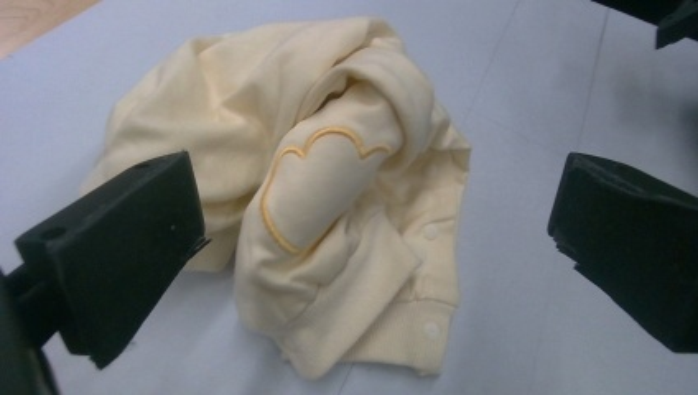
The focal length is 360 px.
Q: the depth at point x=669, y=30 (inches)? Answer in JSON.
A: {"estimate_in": 10.8}
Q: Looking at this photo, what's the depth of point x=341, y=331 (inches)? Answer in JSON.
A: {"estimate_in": 6.5}
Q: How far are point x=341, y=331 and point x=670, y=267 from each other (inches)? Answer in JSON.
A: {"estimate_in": 5.1}
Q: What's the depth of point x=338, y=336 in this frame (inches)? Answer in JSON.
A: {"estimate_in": 6.5}
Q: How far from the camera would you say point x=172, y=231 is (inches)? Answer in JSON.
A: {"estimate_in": 3.1}
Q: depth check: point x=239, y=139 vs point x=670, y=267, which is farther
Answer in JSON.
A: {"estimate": "point x=239, y=139"}
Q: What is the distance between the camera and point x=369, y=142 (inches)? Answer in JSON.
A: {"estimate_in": 5.7}
